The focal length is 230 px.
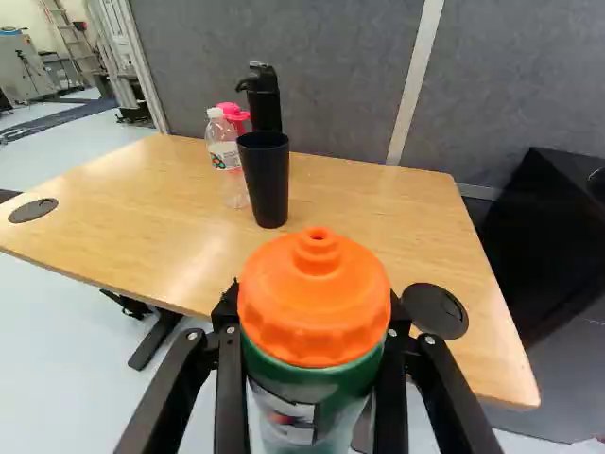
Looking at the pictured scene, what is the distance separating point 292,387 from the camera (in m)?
0.090

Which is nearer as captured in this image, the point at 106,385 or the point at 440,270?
the point at 440,270

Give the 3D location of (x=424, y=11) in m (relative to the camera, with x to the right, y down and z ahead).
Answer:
(0.257, -0.511, 0.499)

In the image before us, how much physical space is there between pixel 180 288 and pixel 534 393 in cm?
48.3

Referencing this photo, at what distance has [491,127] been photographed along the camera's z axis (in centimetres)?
60.4

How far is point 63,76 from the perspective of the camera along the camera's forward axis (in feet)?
14.961

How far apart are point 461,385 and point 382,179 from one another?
0.598m

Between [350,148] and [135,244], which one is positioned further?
[350,148]

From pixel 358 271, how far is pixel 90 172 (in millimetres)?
851

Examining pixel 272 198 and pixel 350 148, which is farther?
pixel 350 148

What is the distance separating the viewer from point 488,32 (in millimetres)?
492

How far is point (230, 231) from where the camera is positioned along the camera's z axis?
0.453 metres

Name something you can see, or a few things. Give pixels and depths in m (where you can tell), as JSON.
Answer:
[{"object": "green bottle", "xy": [307, 380]}, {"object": "black cup", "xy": [266, 185], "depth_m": 0.393}]

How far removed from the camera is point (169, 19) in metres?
0.636

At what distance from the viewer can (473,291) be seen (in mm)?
361

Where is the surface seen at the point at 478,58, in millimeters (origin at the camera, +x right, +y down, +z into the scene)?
(398, -425, 525)

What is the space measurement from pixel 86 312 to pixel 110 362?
0.327m

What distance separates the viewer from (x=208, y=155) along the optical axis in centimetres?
73.3
